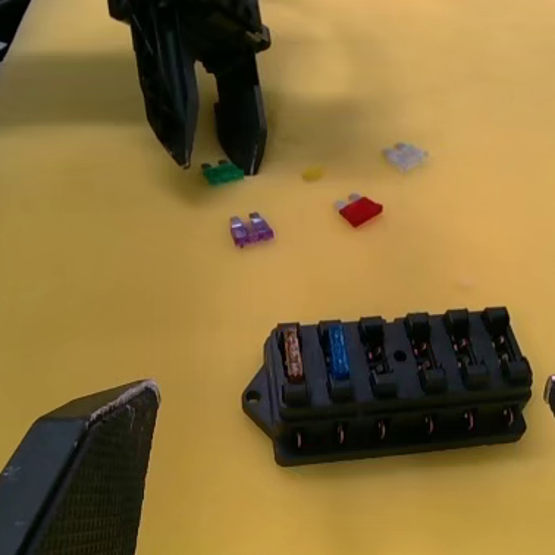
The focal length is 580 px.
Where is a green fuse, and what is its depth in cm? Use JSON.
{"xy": [219, 173], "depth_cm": 30.2}
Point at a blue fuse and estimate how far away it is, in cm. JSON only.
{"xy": [336, 338], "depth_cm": 21.4}
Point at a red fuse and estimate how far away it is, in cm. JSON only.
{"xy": [358, 209], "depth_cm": 29.7}
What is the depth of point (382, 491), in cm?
21.3
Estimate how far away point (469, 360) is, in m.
0.215
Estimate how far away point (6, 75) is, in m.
0.344
